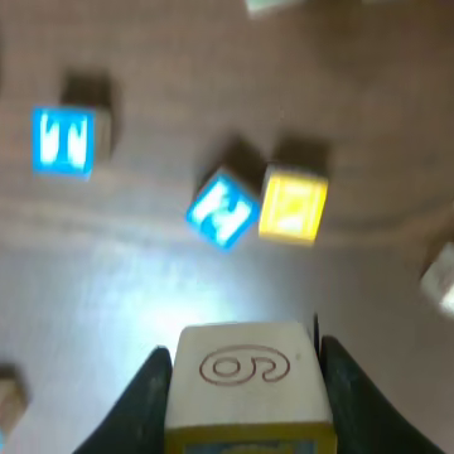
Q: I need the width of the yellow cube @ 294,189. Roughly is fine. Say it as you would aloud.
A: Thirty millimetres.
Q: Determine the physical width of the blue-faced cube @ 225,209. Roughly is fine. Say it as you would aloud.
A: Thirty-one millimetres.
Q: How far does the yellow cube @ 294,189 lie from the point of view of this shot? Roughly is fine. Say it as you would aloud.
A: Two hundred seven millimetres.
